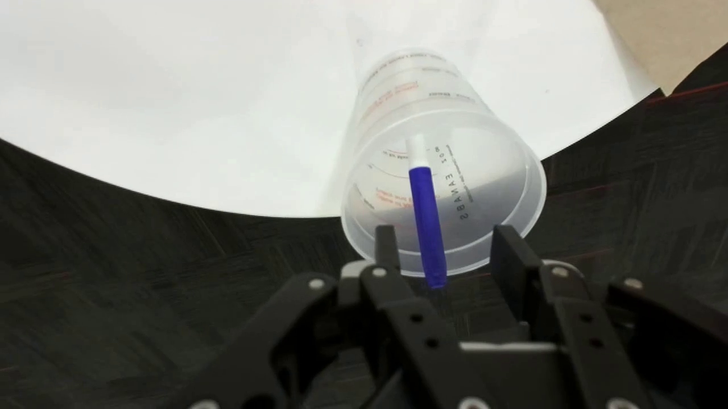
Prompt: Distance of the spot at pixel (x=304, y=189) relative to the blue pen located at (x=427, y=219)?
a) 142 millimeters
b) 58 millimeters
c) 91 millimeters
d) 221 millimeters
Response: a

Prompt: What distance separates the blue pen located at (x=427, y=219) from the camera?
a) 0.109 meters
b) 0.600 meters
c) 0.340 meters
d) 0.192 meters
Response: d

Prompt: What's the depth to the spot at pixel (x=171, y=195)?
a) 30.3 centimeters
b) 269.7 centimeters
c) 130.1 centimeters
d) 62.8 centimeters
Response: a

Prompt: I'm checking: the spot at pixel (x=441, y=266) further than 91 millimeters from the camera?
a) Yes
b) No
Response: a

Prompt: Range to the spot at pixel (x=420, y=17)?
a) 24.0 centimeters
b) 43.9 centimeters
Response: a

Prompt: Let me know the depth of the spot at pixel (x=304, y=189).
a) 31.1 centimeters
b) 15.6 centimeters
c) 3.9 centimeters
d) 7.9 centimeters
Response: a

